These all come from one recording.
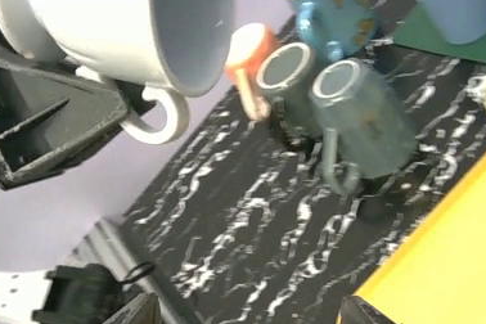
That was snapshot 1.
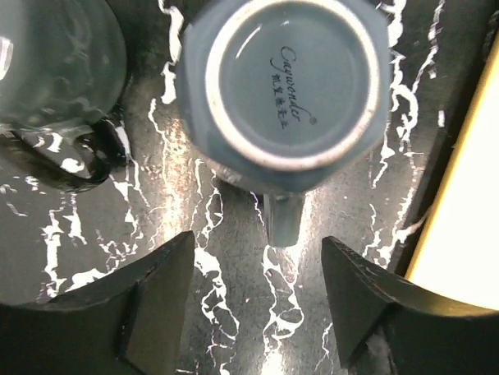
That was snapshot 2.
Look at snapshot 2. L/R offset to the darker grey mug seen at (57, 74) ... left by 8.1 centimetres
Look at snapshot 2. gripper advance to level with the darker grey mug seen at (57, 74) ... 3.8 centimetres
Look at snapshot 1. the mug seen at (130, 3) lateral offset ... left by 4.9 centimetres
